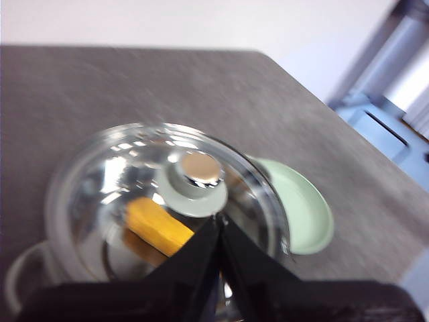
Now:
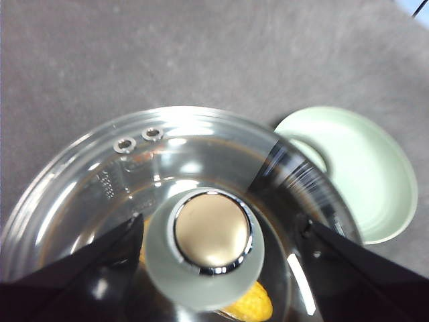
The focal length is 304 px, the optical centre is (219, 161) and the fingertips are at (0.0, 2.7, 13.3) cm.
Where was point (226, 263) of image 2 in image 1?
[205, 182]
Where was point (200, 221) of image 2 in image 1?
[194, 163]
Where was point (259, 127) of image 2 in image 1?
[228, 146]
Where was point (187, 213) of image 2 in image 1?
[188, 159]
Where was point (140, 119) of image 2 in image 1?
[152, 126]
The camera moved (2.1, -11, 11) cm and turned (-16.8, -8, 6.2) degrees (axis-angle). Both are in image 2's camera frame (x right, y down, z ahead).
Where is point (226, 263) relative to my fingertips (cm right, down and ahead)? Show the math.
In image 1: (205, 182)
Lens distortion: small
With the camera's turn undone = (205, 182) rotated by (16.8, 8, -6.2) degrees = (245, 91)
Disparity in y = 91 - 263 = -172 px
Pixels from centre = 91 - 161 = -70 px
Depth = (focal length × move down - pixels from centre × move ahead) / disparity = (304 × (-11) - (-70) × 11) / (-172) = (-3344 - (-770)) / (-172) = -2574 / (-172) = 15.0 cm
Right of the camera = (x - centre x) × depth / focal length = (226 - 219) × 15.0 / 304 = 0.3 cm
Down from the camera = (y - centre y) × depth / focal length = (263 - 161) × 15.0 / 304 = 5.0 cm
From the fingertips = (right, down, depth) - fingertips = (0.3, 5.0, 15.0) - (0.0, 2.7, 13.3) = (0.3, 2.3, 1.7) cm
Is that point where the fingertips would close? no
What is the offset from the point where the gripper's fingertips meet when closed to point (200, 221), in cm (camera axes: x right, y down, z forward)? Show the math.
In image 1: (194, 163)
Lens distortion: small
With the camera's turn undone = (194, 163) rotated by (16.8, 8, -6.2) degrees = (232, 72)
Disparity in y = 72 - 221 = -149 px
Pixels from centre = 72 - 161 = -89 px
Depth = (focal length × move down - pixels from centre × move ahead) / disparity = (304 × (-11) - (-89) × 11) / (-149) = (-3344 - (-979)) / (-149) = -2365 / (-149) = 15.9 cm
Right of the camera = (x - centre x) × depth / focal length = (200 - 219) × 15.9 / 304 = -1.0 cm
Down from the camera = (y - centre y) × depth / focal length = (221 - 161) × 15.9 / 304 = 3.1 cm
From the fingertips = (right, down, depth) - fingertips = (-1.0, 3.1, 15.9) - (0.0, 2.7, 13.3) = (-1.0, 0.4, 2.6) cm
Is that point where the fingertips would close? no
